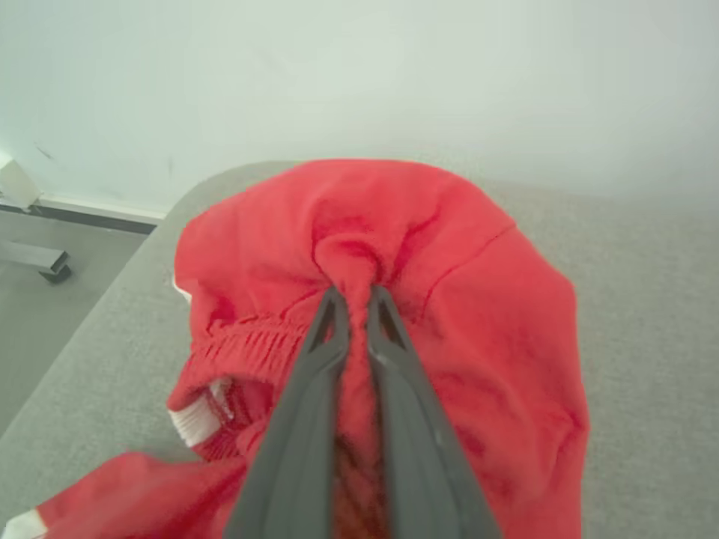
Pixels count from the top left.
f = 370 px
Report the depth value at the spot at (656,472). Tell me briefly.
Roughly 142 millimetres from the viewpoint.
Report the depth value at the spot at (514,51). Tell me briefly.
Roughly 340 millimetres from the viewpoint.
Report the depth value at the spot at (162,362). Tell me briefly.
Roughly 184 millimetres from the viewpoint.
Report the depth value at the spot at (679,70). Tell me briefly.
Roughly 326 millimetres from the viewpoint.
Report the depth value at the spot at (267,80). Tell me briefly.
Roughly 397 millimetres from the viewpoint.
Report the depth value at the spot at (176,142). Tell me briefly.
Roughly 475 millimetres from the viewpoint.
